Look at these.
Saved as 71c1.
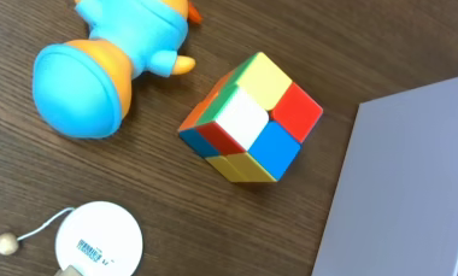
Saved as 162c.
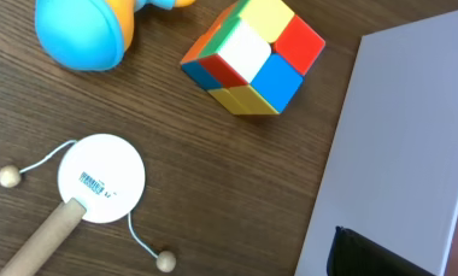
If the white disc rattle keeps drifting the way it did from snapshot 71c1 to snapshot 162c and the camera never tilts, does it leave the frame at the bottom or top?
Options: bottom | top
top

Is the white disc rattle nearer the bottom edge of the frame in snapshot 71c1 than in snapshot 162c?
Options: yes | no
yes

